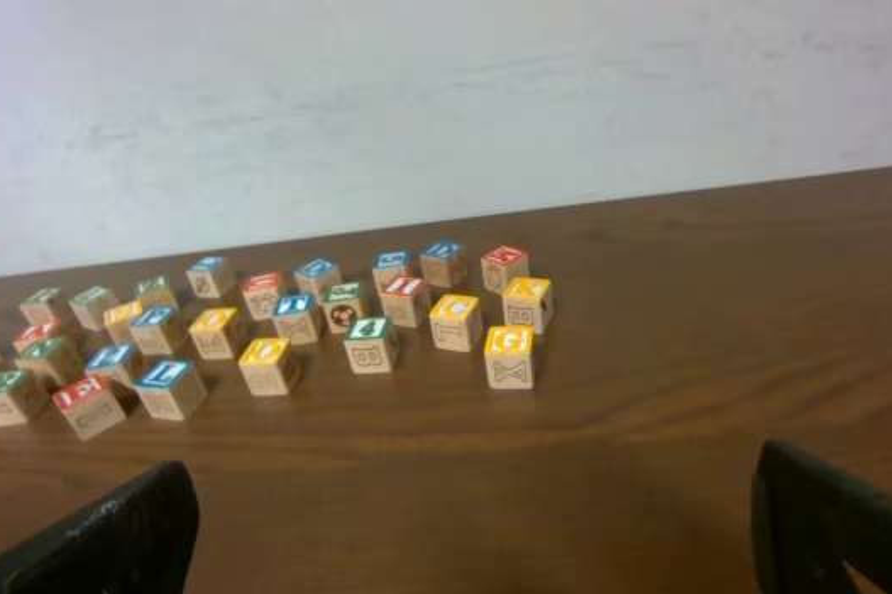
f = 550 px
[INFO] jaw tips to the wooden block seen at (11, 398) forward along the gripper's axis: 25.8 centimeters.
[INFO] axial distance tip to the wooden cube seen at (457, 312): 28.7 centimeters.
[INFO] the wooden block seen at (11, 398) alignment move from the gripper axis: Left 33.1 centimeters, down 15.8 centimeters.
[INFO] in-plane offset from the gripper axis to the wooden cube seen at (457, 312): Left 0.5 centimeters, down 10.1 centimeters.
